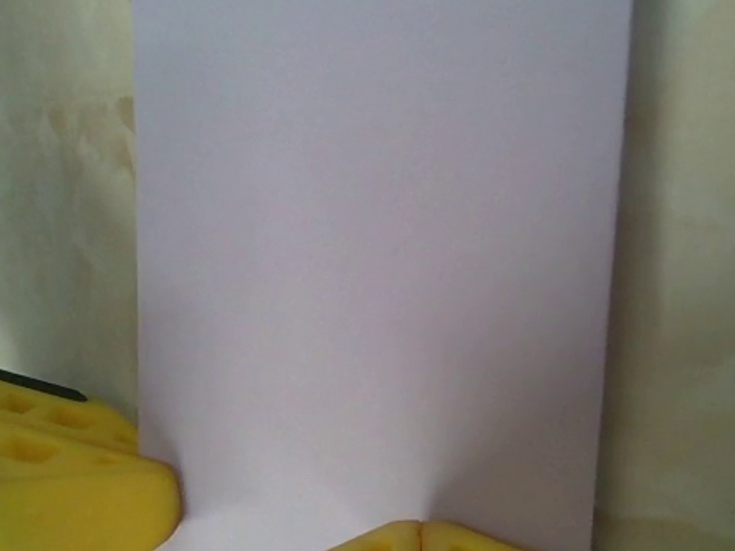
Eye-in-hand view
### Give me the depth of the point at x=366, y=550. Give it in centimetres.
8.0 centimetres

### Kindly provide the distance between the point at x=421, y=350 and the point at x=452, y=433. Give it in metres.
0.013 metres

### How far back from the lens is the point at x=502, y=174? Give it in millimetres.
79 millimetres

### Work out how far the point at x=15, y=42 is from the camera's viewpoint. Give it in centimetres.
17.7 centimetres

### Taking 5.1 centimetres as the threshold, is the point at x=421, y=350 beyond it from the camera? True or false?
true

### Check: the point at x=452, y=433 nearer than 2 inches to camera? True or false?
false

